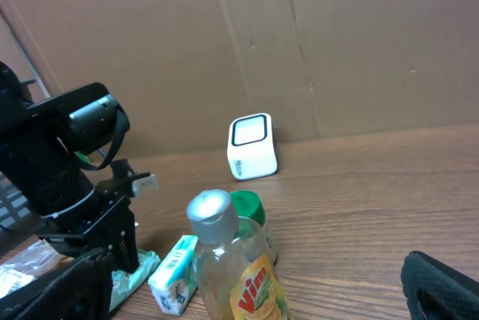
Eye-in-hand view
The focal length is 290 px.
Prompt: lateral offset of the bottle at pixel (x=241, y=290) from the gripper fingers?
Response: left 17 mm

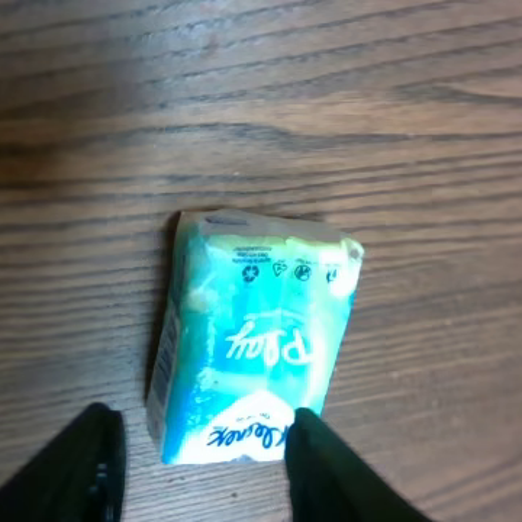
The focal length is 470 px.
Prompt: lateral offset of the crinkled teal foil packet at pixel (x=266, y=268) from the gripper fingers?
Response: right 18 mm

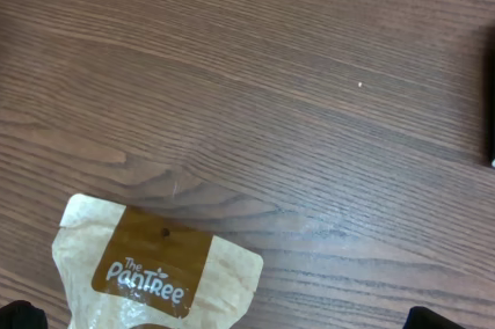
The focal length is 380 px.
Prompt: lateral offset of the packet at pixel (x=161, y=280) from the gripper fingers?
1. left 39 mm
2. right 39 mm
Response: 1

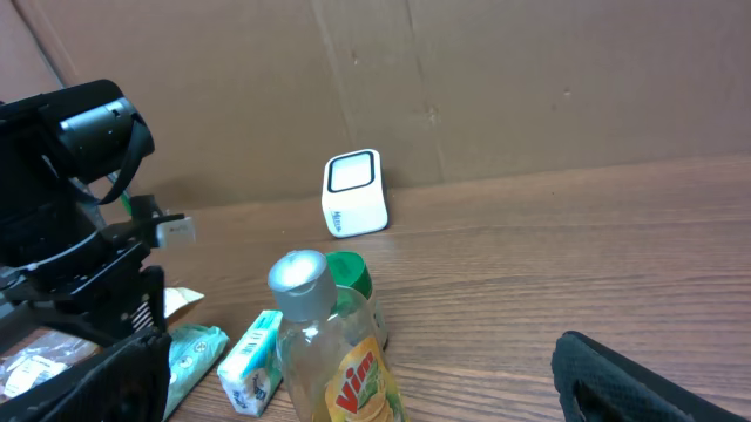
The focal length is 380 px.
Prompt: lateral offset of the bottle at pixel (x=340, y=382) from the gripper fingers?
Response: left 17 mm

